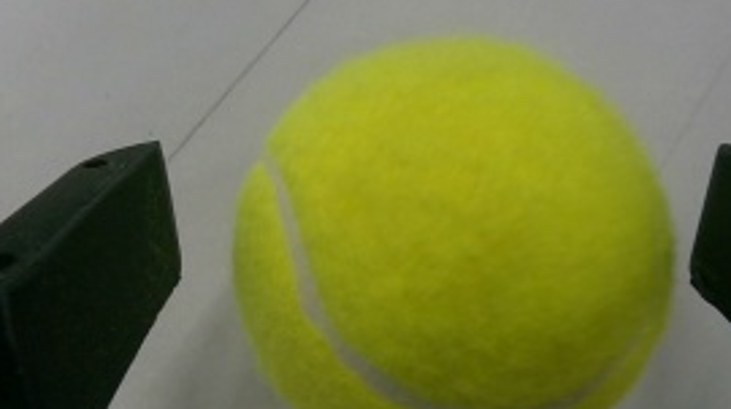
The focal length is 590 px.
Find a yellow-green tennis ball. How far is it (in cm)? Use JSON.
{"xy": [456, 239], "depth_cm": 6.3}
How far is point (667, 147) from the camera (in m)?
0.138
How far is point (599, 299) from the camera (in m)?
0.066
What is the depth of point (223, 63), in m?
0.136
